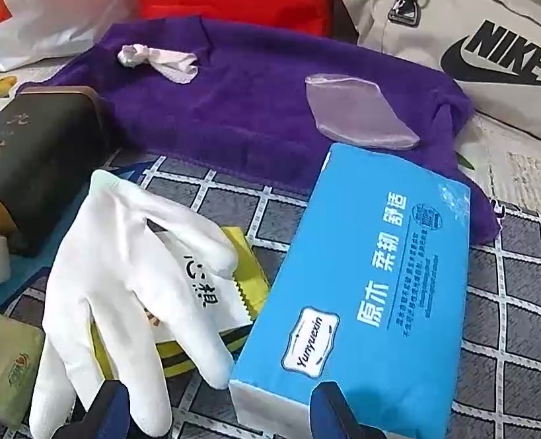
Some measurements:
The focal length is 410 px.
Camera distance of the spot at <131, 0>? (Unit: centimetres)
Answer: about 46.9cm
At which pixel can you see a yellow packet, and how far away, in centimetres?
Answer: <245, 272>, 21.0cm
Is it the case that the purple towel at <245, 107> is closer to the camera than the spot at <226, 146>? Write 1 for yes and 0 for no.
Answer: 0
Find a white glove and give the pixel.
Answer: <119, 292>
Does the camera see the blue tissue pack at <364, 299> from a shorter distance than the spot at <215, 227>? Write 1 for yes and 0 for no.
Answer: 1
